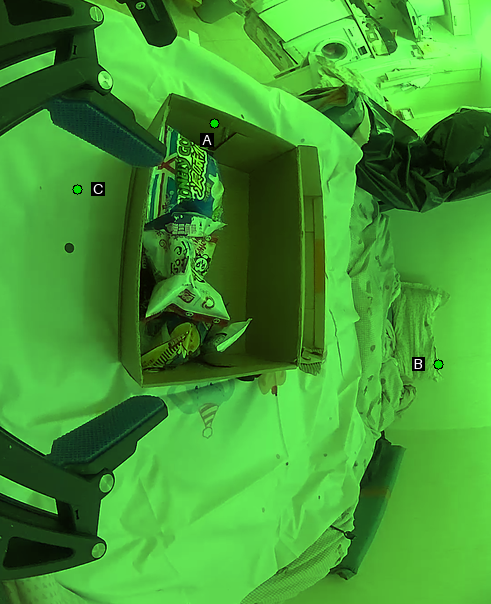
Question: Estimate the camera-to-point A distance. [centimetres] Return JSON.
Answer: {"value_cm": 27.0}

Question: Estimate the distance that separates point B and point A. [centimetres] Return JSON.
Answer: {"value_cm": 179.0}

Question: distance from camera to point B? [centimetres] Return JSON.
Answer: {"value_cm": 140.7}

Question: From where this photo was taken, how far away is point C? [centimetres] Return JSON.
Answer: {"value_cm": 23.1}

